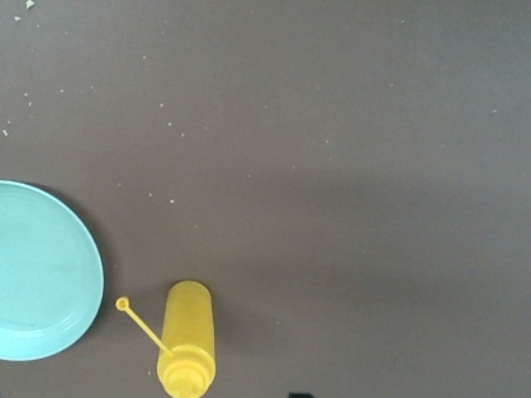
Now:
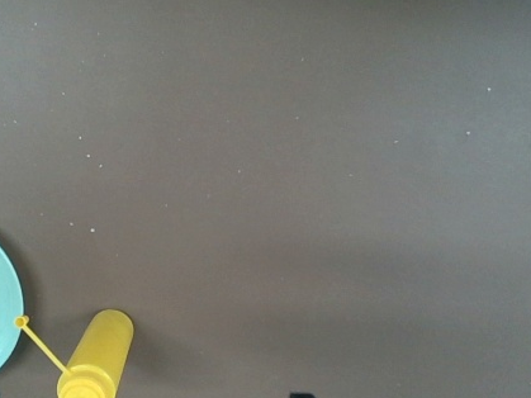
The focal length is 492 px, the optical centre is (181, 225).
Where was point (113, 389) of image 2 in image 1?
[213, 367]
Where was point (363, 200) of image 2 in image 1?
[454, 172]
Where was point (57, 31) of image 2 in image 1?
out of view
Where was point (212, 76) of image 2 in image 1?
[304, 39]
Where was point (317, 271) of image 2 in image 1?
[401, 244]
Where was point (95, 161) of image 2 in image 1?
[177, 130]
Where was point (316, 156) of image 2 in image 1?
[409, 125]
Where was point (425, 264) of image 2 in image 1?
[512, 237]
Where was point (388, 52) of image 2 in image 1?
[497, 12]
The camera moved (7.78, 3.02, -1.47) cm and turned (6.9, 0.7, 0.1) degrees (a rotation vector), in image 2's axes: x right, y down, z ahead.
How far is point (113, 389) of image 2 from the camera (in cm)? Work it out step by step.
Same point in image 1: (213, 367)
Lens distortion: small
Without the rotation = (213, 367) rotated by (-6.9, -0.7, -0.1) degrees = (209, 434)
Parallax in x = 209 - 113 = 96 px
Pixels from centre = 209 - 181 = 28 px
Depth = (focal length * move right - pixels from centre * move ahead) / parallax = (492 * 7.78 - 28 * (-1.47)) / 96 = (3827.76 - (-41.16)) / 96 = 3868.92 / 96 = 40.3 cm
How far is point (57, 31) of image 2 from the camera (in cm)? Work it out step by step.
Same point in image 1: out of view, so can't triangulate
Depth ≈ 48.1 cm
